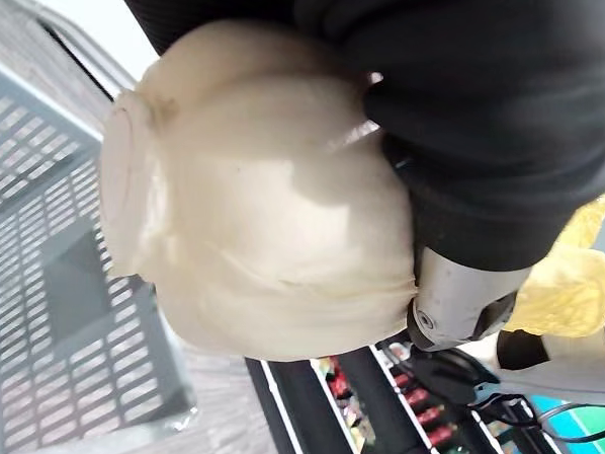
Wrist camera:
The distance from the camera to the surface at column 108, row 167 is 9.2 centimeters.
Of the surface at column 509, row 345 and the surface at column 226, row 277, the camera is farther from the surface at column 509, row 345.
From the viewpoint of this photo, the surface at column 5, row 308 is 30.6 centimeters away.
The 3D distance between the surface at column 226, row 277 and the surface at column 5, row 308 comes to 36.8 centimeters.
